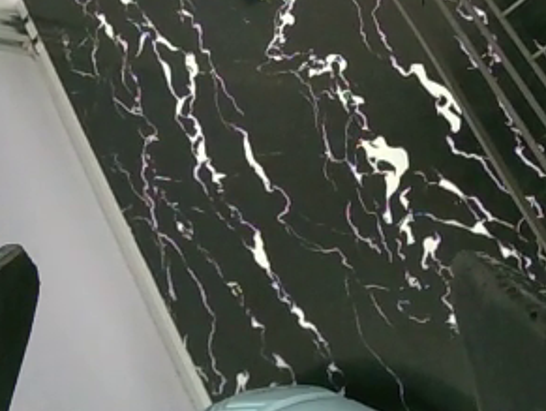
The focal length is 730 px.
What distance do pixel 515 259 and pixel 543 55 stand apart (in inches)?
4.65

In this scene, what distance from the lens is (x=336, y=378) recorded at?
20.01 inches

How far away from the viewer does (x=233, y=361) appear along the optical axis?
0.565 m

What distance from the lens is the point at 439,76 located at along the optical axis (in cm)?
45.2

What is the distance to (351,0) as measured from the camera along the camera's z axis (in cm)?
49.0

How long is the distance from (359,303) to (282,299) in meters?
0.065

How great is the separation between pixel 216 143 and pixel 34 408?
0.795ft

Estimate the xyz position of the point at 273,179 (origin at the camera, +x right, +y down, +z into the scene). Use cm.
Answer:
(0.0, -2.0, 53.6)

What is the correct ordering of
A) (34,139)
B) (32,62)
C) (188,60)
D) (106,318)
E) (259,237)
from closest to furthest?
(259,237) < (188,60) < (106,318) < (34,139) < (32,62)

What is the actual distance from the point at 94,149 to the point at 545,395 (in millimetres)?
597

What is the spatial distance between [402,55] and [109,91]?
0.291m

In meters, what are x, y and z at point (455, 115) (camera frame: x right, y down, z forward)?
(0.111, -0.055, 0.448)

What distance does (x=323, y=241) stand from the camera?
51.1 centimetres

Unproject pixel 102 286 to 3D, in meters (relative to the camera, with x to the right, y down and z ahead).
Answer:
(-0.155, 0.073, 0.663)

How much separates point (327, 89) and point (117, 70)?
225mm

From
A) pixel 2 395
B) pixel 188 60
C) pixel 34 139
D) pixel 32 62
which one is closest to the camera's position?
pixel 2 395

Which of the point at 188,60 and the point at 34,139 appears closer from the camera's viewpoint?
the point at 188,60

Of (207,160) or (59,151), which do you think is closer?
(207,160)

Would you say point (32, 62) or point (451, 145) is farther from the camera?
point (32, 62)

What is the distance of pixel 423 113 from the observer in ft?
1.511

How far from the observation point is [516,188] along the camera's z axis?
42.3cm

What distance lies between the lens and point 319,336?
1.688 feet

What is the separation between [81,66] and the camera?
0.671 meters
